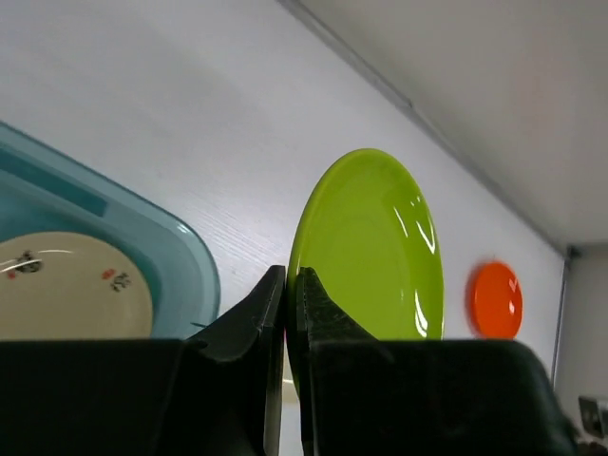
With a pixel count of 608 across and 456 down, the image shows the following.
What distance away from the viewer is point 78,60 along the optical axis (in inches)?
14.36

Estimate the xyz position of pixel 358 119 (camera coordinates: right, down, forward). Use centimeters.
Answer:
(7.8, -17.2, 55.8)

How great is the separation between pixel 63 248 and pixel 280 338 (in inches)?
11.60

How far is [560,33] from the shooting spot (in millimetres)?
447

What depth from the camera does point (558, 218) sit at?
2.577 ft

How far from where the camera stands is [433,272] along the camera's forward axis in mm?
230

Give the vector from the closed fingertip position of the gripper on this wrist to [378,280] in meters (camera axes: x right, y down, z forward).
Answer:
(0.046, 0.010, 0.058)

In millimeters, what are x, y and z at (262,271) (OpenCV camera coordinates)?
(-53, 45, 445)

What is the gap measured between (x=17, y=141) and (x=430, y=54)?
1.678ft

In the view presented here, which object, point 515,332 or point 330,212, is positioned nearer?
point 330,212

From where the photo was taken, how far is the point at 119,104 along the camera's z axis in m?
0.38

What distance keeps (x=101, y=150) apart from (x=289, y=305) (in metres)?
0.33

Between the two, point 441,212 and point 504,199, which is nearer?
point 441,212

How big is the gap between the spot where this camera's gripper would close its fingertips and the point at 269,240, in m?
0.31

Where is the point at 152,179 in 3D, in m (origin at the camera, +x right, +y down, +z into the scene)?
(-0.162, -0.057, 0.389)

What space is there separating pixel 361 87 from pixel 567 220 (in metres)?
0.55

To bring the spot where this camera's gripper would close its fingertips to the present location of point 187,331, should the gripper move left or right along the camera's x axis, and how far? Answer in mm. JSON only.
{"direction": "left", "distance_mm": 98}

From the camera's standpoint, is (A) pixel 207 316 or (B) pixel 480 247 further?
(B) pixel 480 247

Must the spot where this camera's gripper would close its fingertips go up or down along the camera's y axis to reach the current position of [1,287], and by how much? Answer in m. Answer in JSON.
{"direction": "down", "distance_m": 0.028}

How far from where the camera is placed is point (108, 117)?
0.37 meters

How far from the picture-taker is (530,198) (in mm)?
752

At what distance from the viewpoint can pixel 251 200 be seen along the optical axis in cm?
44.8

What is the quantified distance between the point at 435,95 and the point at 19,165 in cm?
56.1

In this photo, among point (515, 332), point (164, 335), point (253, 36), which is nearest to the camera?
point (164, 335)

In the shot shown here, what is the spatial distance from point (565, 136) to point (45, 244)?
0.71 m

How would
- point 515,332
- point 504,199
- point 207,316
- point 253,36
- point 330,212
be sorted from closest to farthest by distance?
point 330,212 < point 207,316 < point 253,36 < point 515,332 < point 504,199

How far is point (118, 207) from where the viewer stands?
12.02 inches
